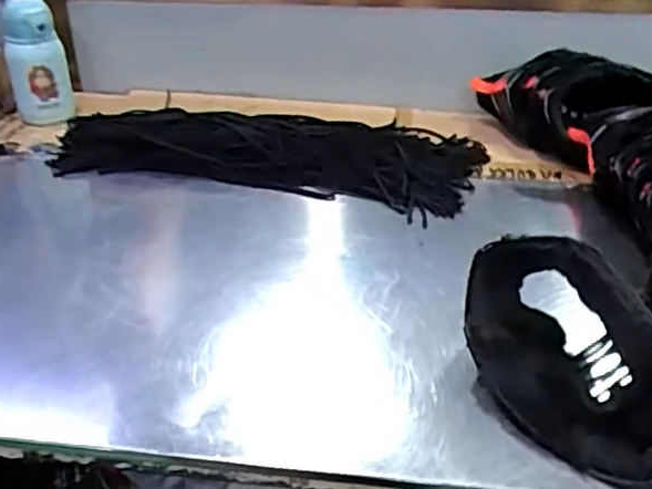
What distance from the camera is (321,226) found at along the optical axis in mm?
796

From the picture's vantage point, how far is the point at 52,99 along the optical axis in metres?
1.051

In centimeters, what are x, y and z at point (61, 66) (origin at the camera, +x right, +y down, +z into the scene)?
(-37.6, -25.3, 103.0)

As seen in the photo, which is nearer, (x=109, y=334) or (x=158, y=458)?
(x=158, y=458)

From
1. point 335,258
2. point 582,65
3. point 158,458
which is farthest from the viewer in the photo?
point 582,65

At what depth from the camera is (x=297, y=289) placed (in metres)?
0.701

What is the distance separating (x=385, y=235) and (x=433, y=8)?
391mm

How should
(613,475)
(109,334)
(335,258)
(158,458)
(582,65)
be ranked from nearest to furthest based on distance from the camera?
1. (613,475)
2. (158,458)
3. (109,334)
4. (335,258)
5. (582,65)

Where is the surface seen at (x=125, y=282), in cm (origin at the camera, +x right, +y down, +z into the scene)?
(-20.3, 3.9, 73.5)

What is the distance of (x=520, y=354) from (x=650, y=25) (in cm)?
60.2

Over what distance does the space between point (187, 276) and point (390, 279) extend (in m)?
0.211

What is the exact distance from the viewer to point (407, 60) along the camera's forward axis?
1124mm

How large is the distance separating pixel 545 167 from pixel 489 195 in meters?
0.080

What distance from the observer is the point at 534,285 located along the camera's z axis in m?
0.655

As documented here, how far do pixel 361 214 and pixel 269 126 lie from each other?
0.191m

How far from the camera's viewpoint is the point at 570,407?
0.553 metres

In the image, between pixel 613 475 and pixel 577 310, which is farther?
pixel 577 310

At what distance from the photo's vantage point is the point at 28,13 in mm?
1014

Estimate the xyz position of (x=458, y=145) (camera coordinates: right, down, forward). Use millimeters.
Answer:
(167, -125, 909)

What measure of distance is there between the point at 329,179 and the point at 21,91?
0.514m

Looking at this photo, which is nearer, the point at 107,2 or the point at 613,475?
the point at 613,475

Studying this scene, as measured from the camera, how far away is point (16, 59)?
104.3cm

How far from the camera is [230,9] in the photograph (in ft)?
3.471
